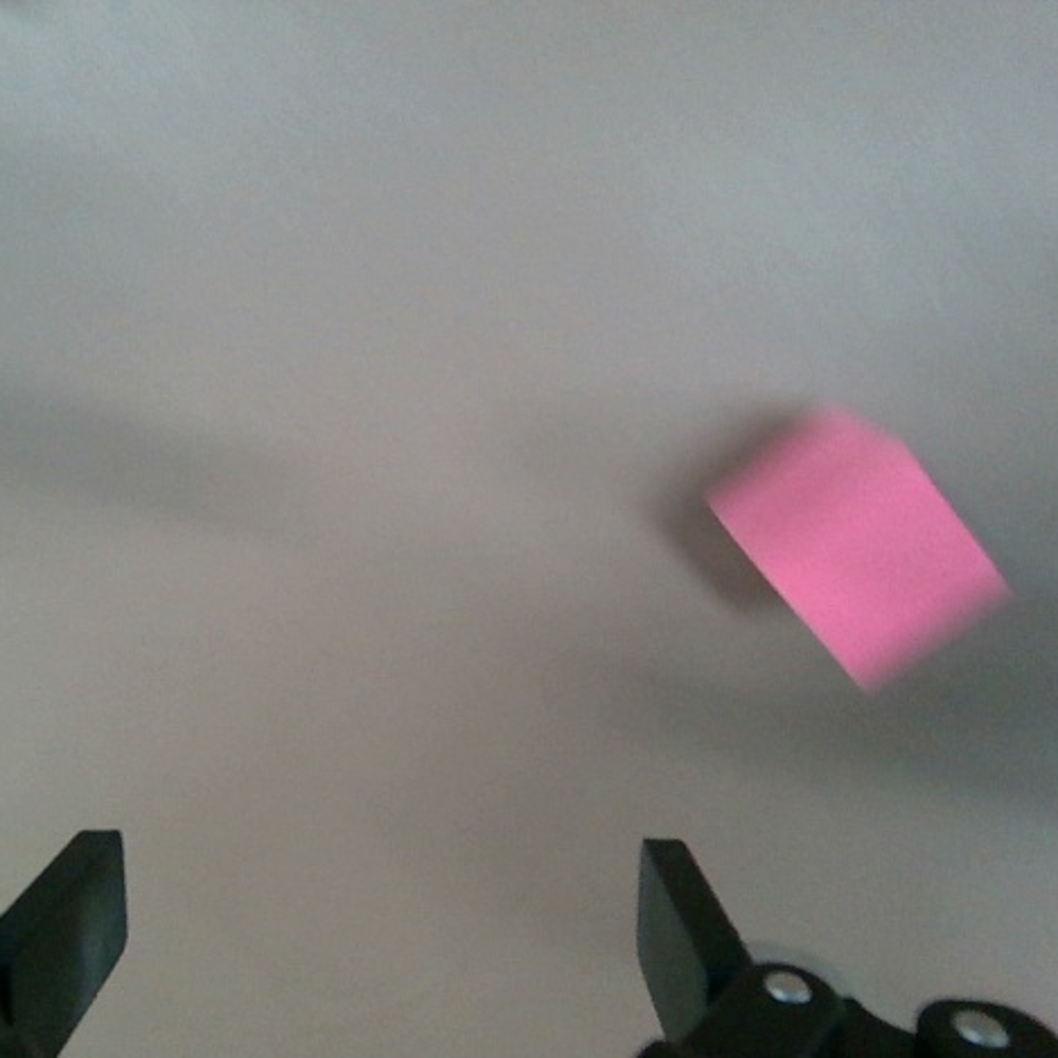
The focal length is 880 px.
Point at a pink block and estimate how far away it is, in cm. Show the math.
Location: (840, 517)
Edge pixels: (787, 599), (933, 486)
Apparent span = √((933 − 787)² + (599 − 486)²) = 185 px
True span ≈ 5.8 cm
Distance from the camera = focal length × true span / apparent span = 880 × 5.8 / 185 = 27.6 cm
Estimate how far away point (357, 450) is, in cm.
34.1
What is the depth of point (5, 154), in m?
0.307
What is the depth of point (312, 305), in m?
0.323
